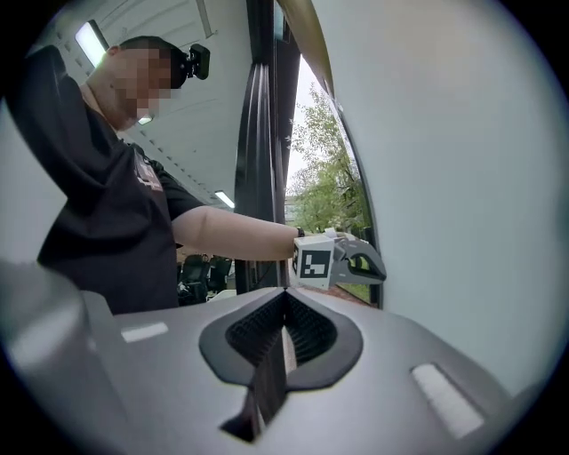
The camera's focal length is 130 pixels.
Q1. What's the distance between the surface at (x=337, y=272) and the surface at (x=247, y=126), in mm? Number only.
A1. 593

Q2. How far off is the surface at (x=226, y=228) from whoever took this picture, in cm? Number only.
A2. 28.8

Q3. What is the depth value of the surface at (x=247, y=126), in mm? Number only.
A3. 459

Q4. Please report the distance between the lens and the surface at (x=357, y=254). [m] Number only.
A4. 0.243

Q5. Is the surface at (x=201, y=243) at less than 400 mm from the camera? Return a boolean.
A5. True

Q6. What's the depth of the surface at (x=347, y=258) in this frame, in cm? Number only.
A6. 24.4

